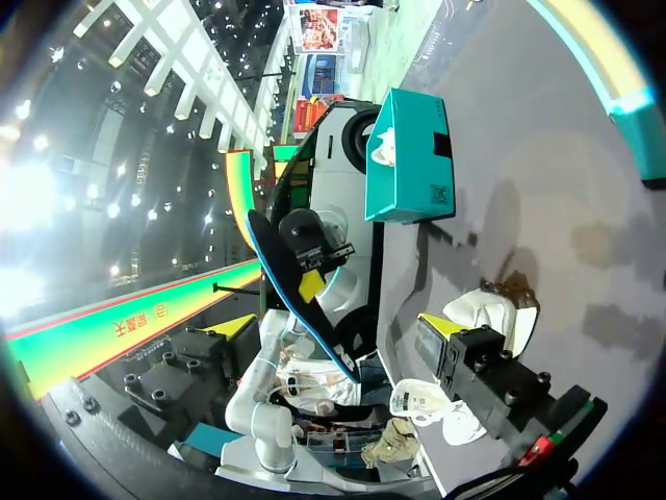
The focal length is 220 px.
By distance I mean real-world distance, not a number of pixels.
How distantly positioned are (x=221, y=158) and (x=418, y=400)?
7.71 metres

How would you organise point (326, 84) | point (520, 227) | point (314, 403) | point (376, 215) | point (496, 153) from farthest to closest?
point (326, 84) → point (314, 403) → point (376, 215) → point (496, 153) → point (520, 227)

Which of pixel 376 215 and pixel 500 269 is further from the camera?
pixel 376 215

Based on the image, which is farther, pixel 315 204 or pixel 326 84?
pixel 326 84

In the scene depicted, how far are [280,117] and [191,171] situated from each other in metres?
3.48

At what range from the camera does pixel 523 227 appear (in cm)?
22.6

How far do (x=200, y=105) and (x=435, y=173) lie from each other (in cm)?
740.5

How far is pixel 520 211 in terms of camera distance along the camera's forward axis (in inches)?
9.14

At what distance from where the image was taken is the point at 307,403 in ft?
3.77

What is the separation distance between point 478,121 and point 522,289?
30.5 centimetres

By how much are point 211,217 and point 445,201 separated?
23.663 ft

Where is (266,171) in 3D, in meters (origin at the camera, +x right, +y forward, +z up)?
(-2.247, 6.521, 2.177)

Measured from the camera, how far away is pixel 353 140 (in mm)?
2717

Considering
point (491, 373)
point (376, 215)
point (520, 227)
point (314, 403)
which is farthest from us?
point (314, 403)

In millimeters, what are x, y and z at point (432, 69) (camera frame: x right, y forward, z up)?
(270, 447, 487)

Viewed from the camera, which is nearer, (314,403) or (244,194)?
(314,403)

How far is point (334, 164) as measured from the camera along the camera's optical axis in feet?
8.87

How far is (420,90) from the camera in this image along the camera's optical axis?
21.57 inches

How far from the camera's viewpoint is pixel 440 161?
423mm

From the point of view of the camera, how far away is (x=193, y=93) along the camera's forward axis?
4.32 meters

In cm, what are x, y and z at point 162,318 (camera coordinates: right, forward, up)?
(-479.7, 436.0, -214.3)

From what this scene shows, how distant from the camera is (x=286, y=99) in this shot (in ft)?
21.46

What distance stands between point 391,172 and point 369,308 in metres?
2.23
